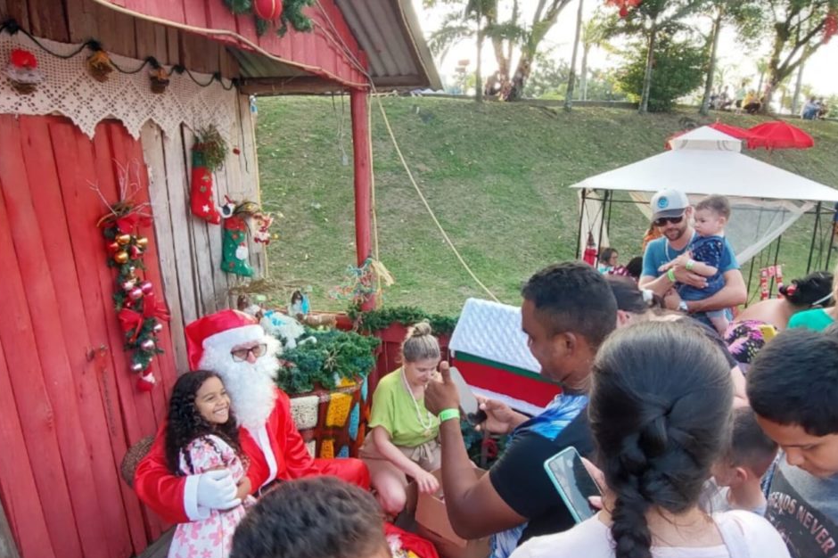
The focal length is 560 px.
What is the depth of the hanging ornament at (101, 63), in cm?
263.9
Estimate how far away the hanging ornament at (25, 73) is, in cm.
230.9
